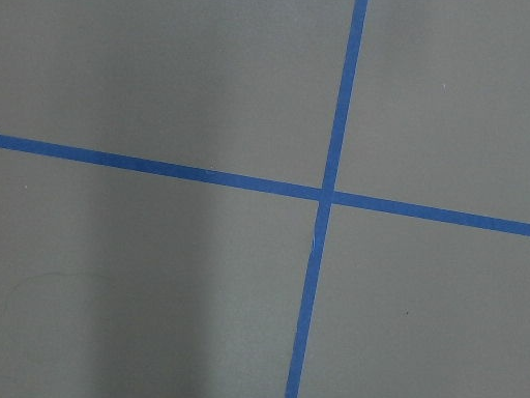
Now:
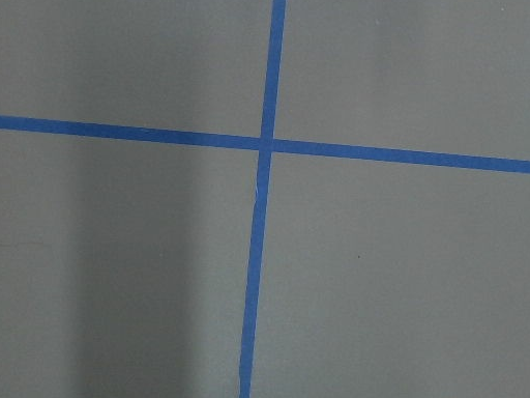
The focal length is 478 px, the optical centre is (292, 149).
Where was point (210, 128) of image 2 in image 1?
[274, 175]
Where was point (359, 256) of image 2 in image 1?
[408, 312]
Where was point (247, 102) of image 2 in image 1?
[312, 153]
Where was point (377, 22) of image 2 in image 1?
[444, 85]
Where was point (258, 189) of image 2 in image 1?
[315, 239]
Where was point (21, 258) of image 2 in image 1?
[78, 289]
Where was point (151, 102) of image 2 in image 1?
[219, 145]
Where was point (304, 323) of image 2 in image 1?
[349, 374]
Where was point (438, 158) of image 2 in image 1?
[492, 222]
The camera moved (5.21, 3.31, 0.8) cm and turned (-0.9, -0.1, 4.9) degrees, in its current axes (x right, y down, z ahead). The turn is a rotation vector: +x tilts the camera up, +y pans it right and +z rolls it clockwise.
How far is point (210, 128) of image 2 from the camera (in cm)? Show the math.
In image 1: (274, 175)
Lens distortion: small
With the camera's turn undone = (274, 175) rotated by (0.9, 0.1, -4.9) degrees = (277, 169)
Disparity in x = 277 - 210 = 67 px
Pixels from centre = 277 - 292 = -15 px
Depth = (focal length * move right - pixels from centre * move ahead) / disparity = (478 * 5.21 - (-15) * 0.8) / 67 = (2490.38 - (-12)) / 67 = 2502.38 / 67 = 37.3 cm
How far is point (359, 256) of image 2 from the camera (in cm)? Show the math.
In image 1: (408, 312)
Lens distortion: small
With the camera's turn undone = (408, 312) rotated by (0.9, 0.1, -4.9) degrees = (421, 293)
Disparity in x = 421 - 359 = 62 px
Pixels from centre = 421 - 292 = 129 px
Depth = (focal length * move right - pixels from centre * move ahead) / disparity = (478 * 5.21 - 129 * 0.8) / 62 = (2490.38 - 103.2) / 62 = 2387.18 / 62 = 38.5 cm
